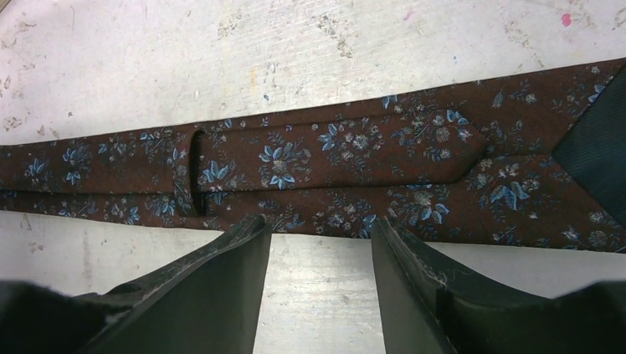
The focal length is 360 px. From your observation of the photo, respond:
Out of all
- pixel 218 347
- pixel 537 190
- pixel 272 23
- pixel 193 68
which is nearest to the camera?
pixel 218 347

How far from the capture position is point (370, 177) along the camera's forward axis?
6.88 inches

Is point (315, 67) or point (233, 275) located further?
point (315, 67)

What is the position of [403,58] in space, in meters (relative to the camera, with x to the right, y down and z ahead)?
(0.045, -0.059, 0.179)

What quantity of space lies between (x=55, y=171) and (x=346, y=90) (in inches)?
8.32

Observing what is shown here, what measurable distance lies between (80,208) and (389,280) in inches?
9.21

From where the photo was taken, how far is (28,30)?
0.933ft

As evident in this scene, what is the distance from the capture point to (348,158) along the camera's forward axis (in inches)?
6.98

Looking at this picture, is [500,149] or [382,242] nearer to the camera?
[382,242]

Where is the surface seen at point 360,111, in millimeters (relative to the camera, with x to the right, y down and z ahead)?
(24, -33, 184)

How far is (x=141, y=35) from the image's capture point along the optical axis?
9.53 inches

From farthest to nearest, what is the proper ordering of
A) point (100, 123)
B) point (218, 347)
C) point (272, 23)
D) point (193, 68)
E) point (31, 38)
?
point (31, 38) > point (100, 123) > point (193, 68) > point (272, 23) > point (218, 347)

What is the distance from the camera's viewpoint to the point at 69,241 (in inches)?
10.57

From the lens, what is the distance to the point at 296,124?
0.636ft

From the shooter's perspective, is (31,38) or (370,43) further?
(31,38)

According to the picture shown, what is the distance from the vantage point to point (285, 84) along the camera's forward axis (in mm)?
203

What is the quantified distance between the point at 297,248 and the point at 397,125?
8.6 cm

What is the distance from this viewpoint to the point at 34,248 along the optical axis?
282 mm

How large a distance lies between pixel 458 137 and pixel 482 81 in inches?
1.17

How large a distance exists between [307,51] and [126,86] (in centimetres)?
13.2

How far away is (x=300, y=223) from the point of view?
0.194 meters

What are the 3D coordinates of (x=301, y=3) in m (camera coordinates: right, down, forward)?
(-0.006, -0.095, 0.199)

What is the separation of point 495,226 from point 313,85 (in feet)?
0.375
